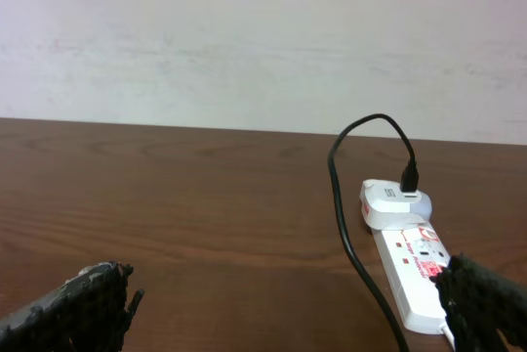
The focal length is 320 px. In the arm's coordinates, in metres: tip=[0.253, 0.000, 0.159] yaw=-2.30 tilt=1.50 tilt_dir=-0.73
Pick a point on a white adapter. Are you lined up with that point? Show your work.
White adapter: pixel (394, 199)
Spot straight below the gripper: below the image
Offset right in the image ≈ 0.126 m
Offset up in the image ≈ 0.216 m
Image right, in the arm's axes = (cos(yaw), sin(yaw)) = (cos(-2.30), sin(-2.30)) = (-0.666, -0.746)
Image up, in the arm's axes = (-sin(yaw), cos(yaw)) = (0.746, -0.666)
Move = offset right × image right + offset up × image up = 0.126 × (-0.666, -0.746) + 0.216 × (0.746, -0.666) = (0.077, -0.238) m
New position = tip + move = (0.253, 0.000) + (0.077, -0.238) = (0.330, -0.238) m
Distance to move = √(0.077² + (-0.238)²) = 0.250 m
Lined up (within 0.02 m)? 0.250 ≥ 0.02, so no
